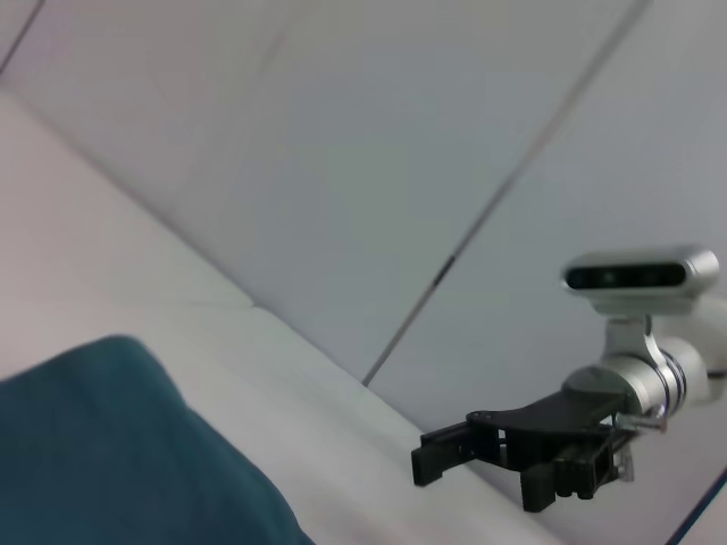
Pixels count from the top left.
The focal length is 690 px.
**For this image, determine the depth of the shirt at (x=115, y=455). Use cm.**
34cm

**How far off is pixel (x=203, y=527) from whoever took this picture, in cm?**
34cm

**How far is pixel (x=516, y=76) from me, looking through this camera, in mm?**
841mm

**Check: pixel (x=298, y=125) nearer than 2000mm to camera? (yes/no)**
yes

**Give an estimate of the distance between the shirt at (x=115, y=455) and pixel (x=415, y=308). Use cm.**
57cm

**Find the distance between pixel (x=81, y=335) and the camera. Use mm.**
538mm

